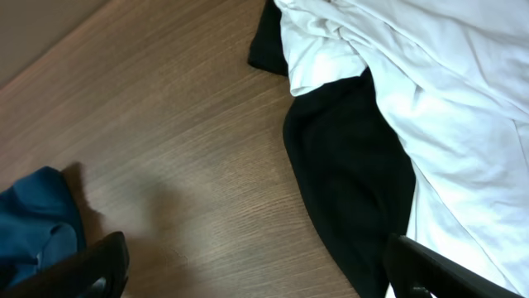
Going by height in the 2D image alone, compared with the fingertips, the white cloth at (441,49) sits higher.
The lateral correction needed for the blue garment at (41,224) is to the left.
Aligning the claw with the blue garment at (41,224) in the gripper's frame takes 0.29 m left and 0.16 m down.
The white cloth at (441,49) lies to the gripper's right.
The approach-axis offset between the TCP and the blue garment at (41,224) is 0.20 m.
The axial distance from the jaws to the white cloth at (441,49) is 0.16 m.
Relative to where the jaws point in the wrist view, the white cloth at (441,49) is 0.05 m up.
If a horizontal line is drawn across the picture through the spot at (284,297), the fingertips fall above it.
